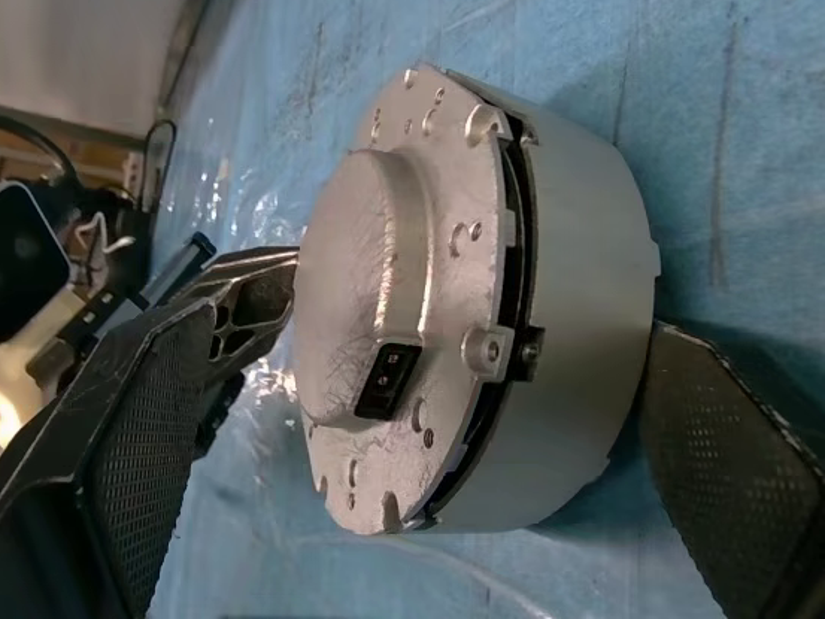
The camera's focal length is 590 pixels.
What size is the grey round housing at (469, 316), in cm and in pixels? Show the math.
Physical size ≈ 7.0 cm
Edges: (428, 525), (513, 98)
Size in pixels = √((513 - 428)² + (525 - 98)²) = 435 px
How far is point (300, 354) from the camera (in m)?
0.122
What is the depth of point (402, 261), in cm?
9.2
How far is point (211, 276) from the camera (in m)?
0.137
